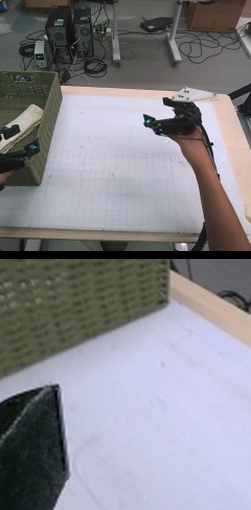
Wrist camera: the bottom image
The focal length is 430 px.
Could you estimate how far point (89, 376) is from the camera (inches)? 17.1in.
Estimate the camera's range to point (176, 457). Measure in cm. 34.8cm.
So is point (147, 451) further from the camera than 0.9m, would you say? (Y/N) N.
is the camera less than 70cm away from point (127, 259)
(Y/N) Y.
